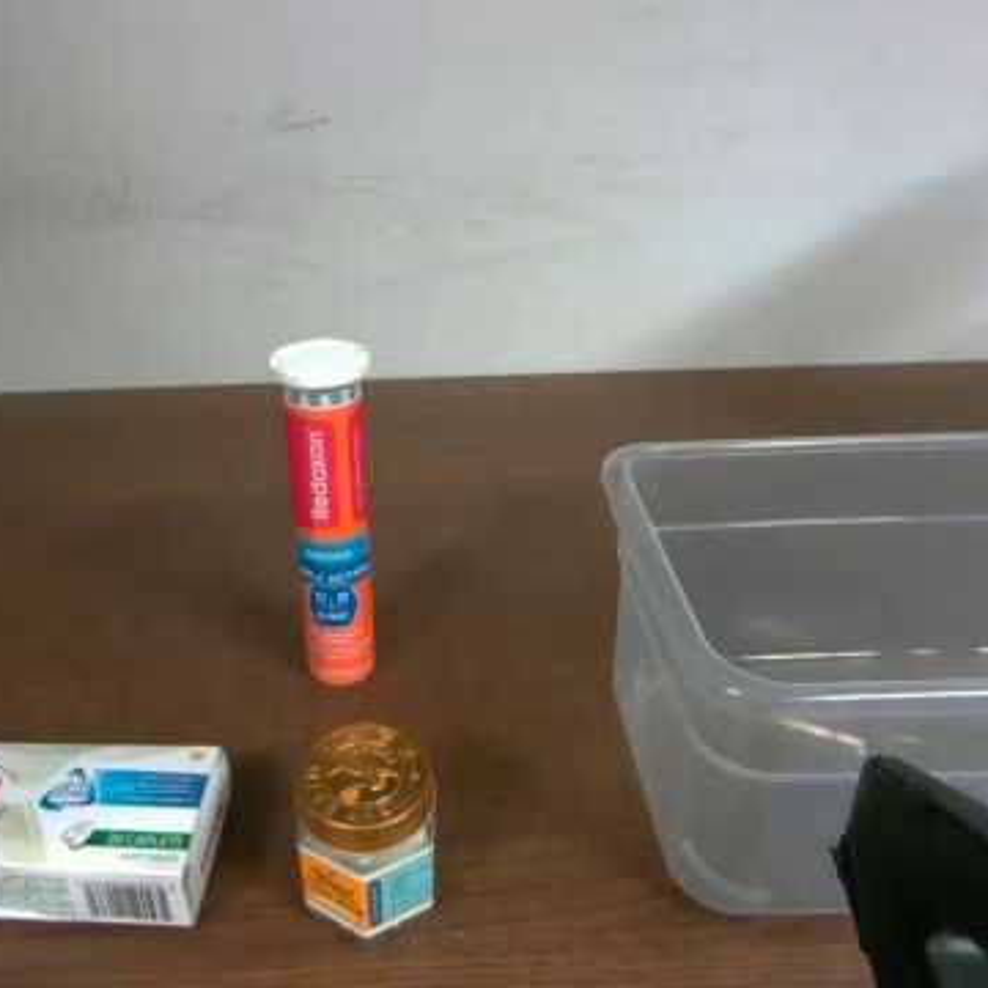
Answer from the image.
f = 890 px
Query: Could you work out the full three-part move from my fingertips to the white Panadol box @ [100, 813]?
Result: left 9.6 centimeters, down 13.1 centimeters and forward 12.6 centimeters
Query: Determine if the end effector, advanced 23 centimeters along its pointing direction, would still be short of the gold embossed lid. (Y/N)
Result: N
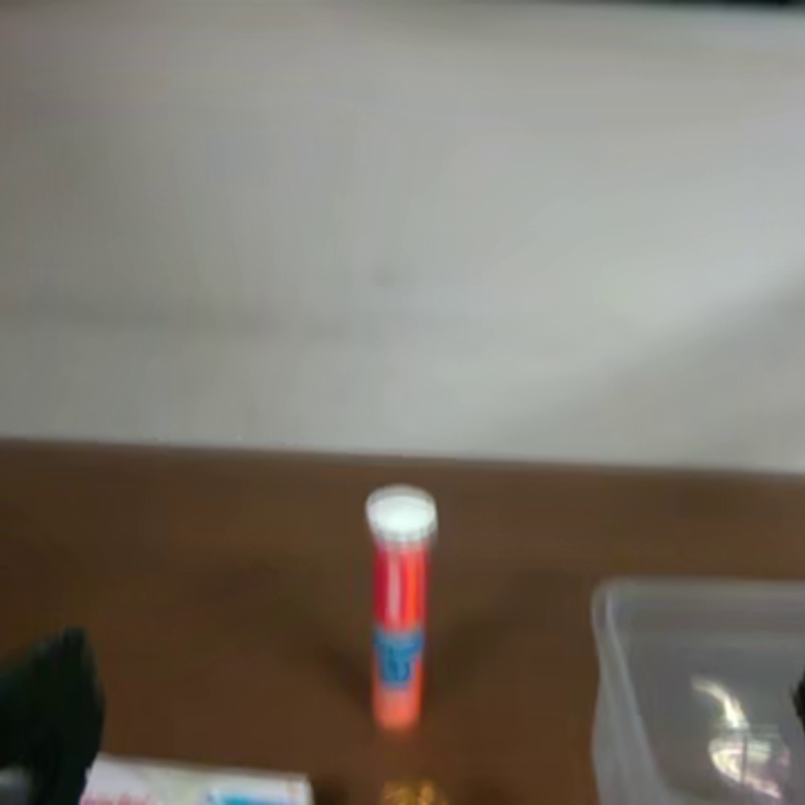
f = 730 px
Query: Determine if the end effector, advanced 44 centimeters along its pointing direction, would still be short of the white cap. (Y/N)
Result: N
